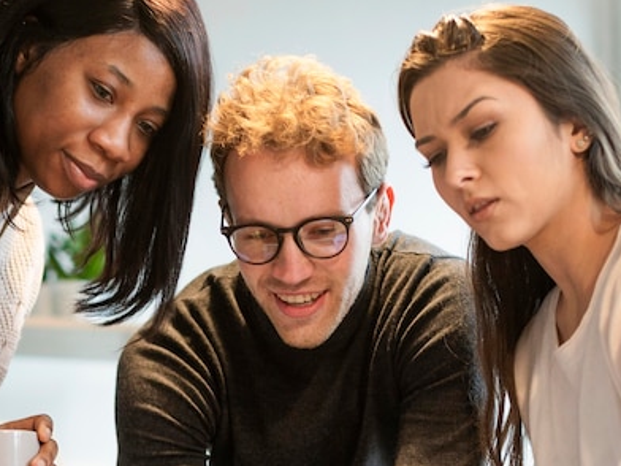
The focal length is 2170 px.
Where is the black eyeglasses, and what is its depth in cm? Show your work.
Position in the image: (303, 235)
Edge pixels: (230, 246), (380, 187)
Apparent span = sqrt((380 - 230)**2 + (246 - 187)**2) = 161 px
Physical span ~ 15.9 cm
Distance = focal length * physical span / apparent span = 2170 * 15.9 / 161 = 214.3 cm
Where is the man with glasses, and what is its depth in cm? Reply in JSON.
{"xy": [306, 381], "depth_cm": 218.1}
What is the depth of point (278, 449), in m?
2.168
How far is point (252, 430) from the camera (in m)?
2.183
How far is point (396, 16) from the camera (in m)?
3.739
